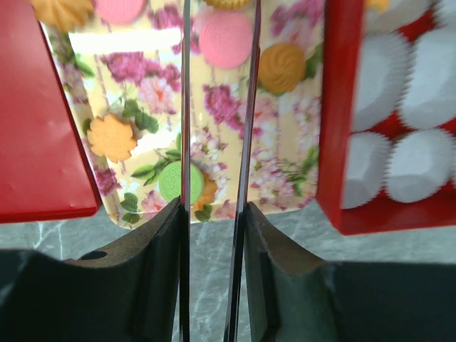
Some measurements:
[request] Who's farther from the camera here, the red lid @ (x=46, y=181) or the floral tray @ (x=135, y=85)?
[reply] The red lid
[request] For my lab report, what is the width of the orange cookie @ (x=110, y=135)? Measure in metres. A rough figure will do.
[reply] 0.04 metres
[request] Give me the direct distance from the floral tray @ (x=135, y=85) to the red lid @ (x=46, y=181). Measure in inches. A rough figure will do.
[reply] 5 inches
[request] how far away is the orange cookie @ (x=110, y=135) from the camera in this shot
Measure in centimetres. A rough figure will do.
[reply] 25 centimetres
